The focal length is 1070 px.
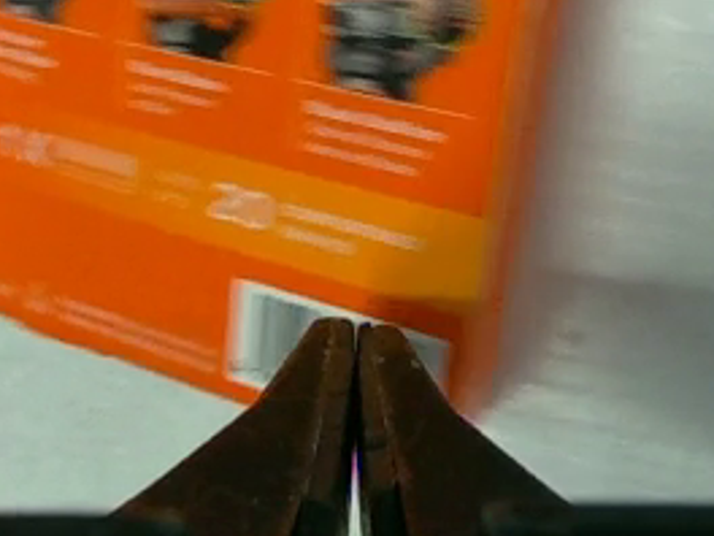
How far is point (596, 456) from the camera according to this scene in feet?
0.58

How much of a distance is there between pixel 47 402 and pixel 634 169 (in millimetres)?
134

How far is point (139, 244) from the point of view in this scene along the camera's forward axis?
173 mm

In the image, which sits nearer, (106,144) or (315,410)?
(315,410)

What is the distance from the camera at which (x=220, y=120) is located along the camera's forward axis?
159 mm

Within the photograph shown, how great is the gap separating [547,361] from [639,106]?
44 mm

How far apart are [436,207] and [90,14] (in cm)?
6.3

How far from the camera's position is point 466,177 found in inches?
5.67

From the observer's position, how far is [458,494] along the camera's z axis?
0.281ft

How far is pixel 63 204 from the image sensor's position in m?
0.18

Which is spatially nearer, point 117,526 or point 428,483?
point 117,526

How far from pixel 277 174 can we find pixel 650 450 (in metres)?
0.07

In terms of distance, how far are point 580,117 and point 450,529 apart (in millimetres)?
97

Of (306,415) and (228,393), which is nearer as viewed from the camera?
(306,415)

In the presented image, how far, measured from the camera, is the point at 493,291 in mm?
152

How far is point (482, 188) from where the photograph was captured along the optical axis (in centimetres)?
14.3

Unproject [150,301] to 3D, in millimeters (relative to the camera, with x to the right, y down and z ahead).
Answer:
(-34, 5, 175)

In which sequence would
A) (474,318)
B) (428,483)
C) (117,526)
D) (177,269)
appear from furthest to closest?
1. (177,269)
2. (474,318)
3. (428,483)
4. (117,526)

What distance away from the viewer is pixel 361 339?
0.13 m

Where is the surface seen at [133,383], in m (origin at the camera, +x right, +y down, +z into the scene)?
(-0.045, 0.023, 0.216)

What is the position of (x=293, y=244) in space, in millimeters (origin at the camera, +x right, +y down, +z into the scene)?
(-9, -4, 160)

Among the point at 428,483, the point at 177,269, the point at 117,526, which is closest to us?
the point at 117,526
